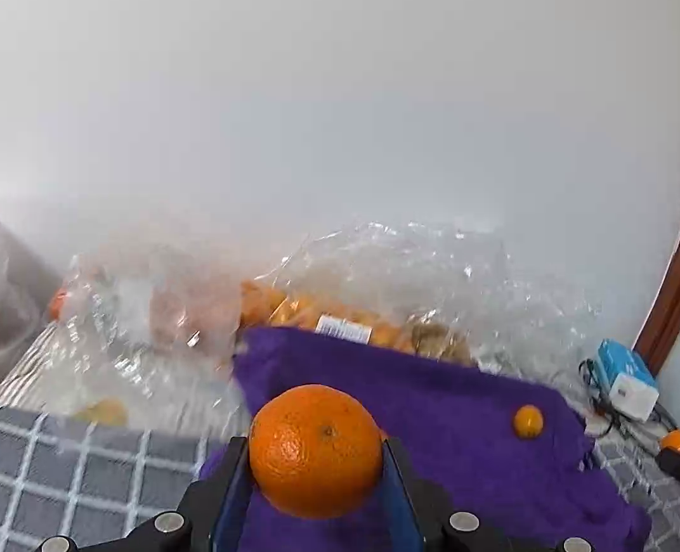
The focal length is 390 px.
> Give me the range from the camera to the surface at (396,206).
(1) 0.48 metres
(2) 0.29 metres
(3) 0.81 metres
1
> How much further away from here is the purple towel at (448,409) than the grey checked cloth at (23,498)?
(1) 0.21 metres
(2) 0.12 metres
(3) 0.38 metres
1
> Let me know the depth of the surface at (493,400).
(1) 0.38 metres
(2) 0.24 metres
1
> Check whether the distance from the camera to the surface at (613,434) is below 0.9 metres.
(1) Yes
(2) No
1
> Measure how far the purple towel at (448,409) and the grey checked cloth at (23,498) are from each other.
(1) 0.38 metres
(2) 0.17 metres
1
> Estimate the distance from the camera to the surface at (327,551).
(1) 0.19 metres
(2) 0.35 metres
1
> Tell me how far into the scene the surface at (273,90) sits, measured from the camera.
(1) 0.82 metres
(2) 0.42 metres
2
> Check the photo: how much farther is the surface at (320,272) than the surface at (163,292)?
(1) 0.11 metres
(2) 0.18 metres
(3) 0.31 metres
1
